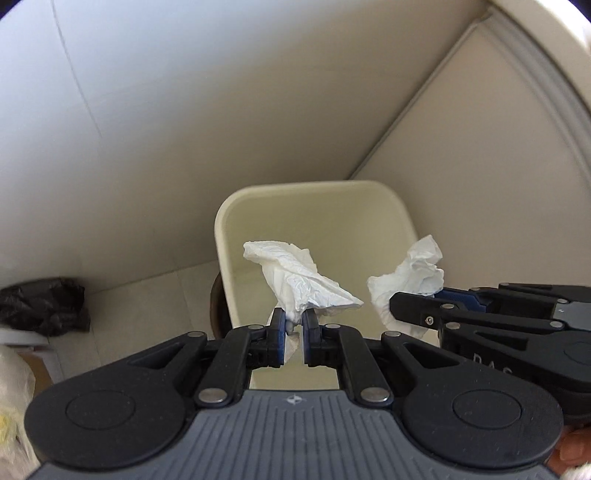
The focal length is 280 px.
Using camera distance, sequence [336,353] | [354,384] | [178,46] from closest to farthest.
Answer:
[354,384] → [336,353] → [178,46]

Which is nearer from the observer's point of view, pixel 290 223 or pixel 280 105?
pixel 280 105

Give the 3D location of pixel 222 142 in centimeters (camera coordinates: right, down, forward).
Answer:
(-7.7, -11.6, 27.5)

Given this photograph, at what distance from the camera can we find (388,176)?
0.380 m

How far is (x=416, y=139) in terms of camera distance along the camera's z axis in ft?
1.007

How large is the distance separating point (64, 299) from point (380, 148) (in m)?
0.617

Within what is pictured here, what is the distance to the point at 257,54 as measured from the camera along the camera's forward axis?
0.181 m

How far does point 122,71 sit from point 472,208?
13.98 inches

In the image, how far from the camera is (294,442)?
4.5 centimetres

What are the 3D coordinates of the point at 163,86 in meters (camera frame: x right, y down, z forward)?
(-0.104, -0.132, 0.174)

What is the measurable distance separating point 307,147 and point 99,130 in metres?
0.249

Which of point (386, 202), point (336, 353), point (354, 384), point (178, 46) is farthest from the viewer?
point (386, 202)

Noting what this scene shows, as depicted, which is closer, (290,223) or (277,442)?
(277,442)

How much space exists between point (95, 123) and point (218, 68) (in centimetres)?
11.6

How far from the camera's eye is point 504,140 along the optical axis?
7.39 inches

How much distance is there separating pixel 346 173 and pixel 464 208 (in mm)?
222

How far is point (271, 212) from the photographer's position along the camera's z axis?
32.9 cm

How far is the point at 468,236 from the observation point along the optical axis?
26.9 centimetres

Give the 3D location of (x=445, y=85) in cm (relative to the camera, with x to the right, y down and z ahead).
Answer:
(17.1, -18.4, 23.1)

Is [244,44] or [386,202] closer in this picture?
[244,44]

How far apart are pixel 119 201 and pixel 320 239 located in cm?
30.0

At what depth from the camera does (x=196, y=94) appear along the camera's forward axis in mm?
198

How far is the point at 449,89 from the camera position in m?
0.229
